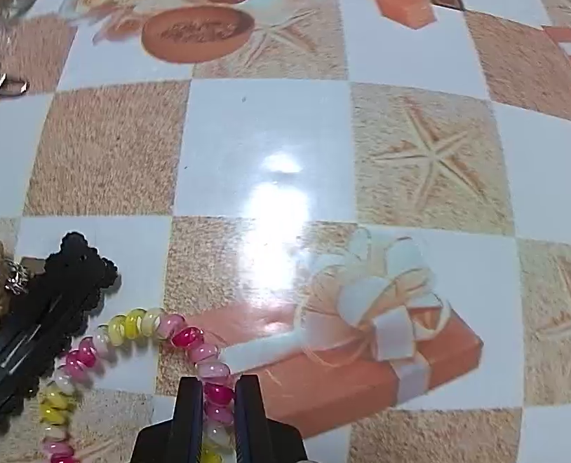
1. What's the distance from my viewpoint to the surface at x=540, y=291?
5.8 inches
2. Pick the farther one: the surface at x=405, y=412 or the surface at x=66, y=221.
the surface at x=66, y=221
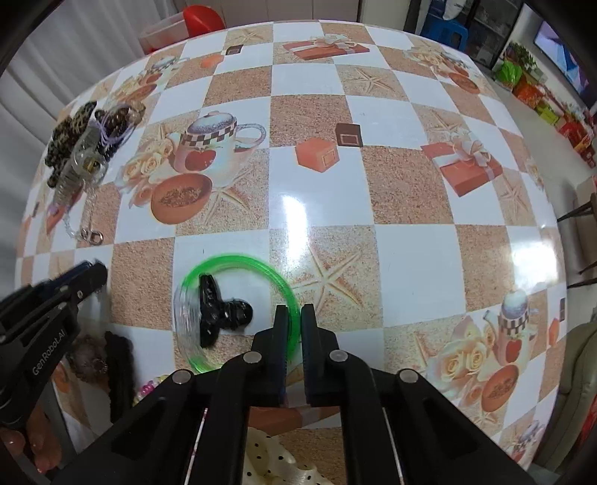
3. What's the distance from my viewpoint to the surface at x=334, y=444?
4.3 inches
